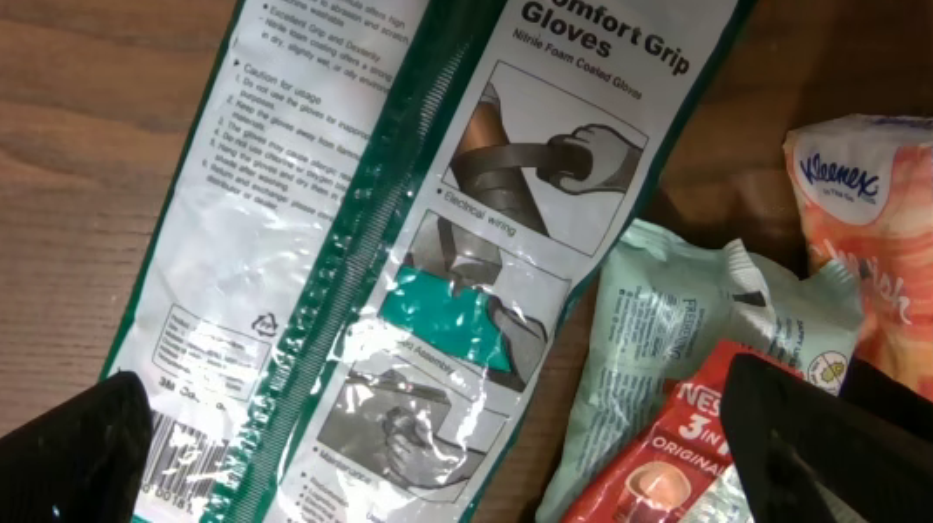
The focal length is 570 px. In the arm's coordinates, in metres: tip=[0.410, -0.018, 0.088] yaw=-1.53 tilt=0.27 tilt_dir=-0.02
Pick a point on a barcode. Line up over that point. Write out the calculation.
Barcode: at (187, 454)
Going straight down, the gripper lands at: (421, 280)
Gap right in the picture ≈ -0.079 m
Gap up in the picture ≈ -0.062 m
Picture right, in the arm's axes = (cos(yaw), sin(yaw)) = (cos(-1.53), sin(-1.53)) = (0.041, -0.999)
Picture up, in the arm's axes = (-sin(yaw), cos(yaw)) = (0.999, 0.041)
Move = gap right × picture right + gap up × picture up = -0.079 × (0.041, -0.999) + (-0.062) × (0.999, 0.041) = (-0.065, 0.076) m
Goal = tip + move = (0.410, -0.018) + (-0.065, 0.076) = (0.345, 0.058) m
Distance to move = √((-0.065)² + 0.076²) = 0.100 m
Lined up to begin with (within 0.02 m)? 0.100 ≥ 0.02, so no
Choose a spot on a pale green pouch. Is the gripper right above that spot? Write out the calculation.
Pale green pouch: at (686, 295)
Going straight down, the gripper lands at: (421, 280)
Gap right in the picture ≈ 0.078 m
Gap up in the picture ≈ -0.003 m
Picture right, in the arm's axes = (cos(yaw), sin(yaw)) = (cos(-1.53), sin(-1.53)) = (0.041, -0.999)
Picture up, in the arm's axes = (-sin(yaw), cos(yaw)) = (0.999, 0.041)
Move = gap right × picture right + gap up × picture up = 0.078 × (0.041, -0.999) + (-0.003) × (0.999, 0.041) = (0.000, -0.078) m
Goal = tip + move = (0.410, -0.018) + (0.000, -0.078) = (0.410, -0.096) m
Distance to move = √(0.000² + (-0.078)²) = 0.078 m
Lined up (within 0.02 m)? 0.078 ≥ 0.02, so no
